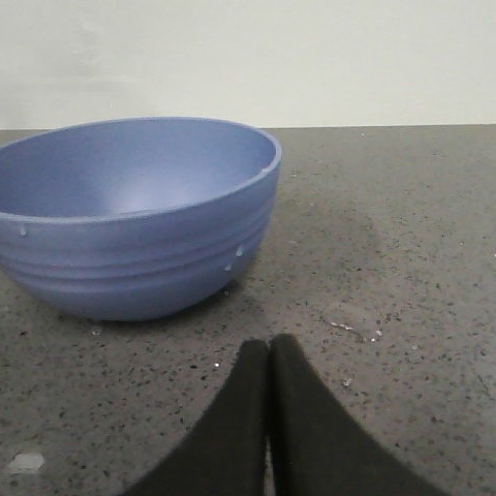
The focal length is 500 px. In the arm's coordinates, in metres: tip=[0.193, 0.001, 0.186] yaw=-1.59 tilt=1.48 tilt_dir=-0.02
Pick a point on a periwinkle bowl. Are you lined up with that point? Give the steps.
Periwinkle bowl: pixel (126, 219)
Going straight down, the gripper lands: below the picture
Gap right in the picture ≈ -0.050 m
Gap up in the picture ≈ 0.072 m
Picture right, in the arm's axes = (cos(yaw), sin(yaw)) = (cos(-1.59), sin(-1.59)) = (-0.019, -1.000)
Picture up, in the arm's axes = (-sin(yaw), cos(yaw)) = (1.000, -0.019)
Move = gap right × picture right + gap up × picture up = -0.050 × (-0.019, -1.000) + 0.072 × (1.000, -0.019) = (0.073, 0.049) m
New position = tip + move = (0.193, 0.001) + (0.073, 0.049) = (0.266, 0.050) m
Distance to move = √(0.073² + 0.049²) = 0.088 m
Lined up (within 0.02 m)? 0.088 ≥ 0.02, so no
